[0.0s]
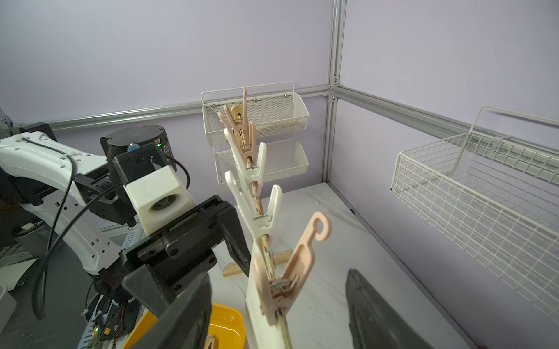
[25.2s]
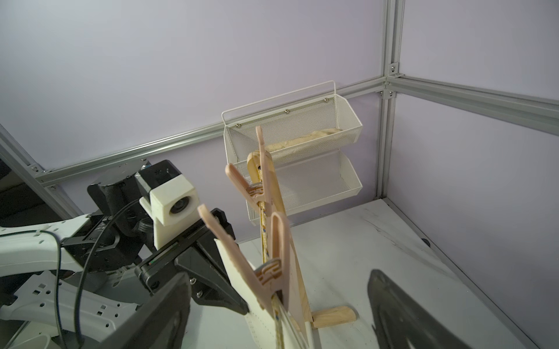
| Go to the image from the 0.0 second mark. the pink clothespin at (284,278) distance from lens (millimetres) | 118 |
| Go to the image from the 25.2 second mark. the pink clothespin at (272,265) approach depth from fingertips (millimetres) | 10 |
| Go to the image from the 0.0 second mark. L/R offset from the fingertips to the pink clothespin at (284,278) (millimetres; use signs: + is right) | 4 |
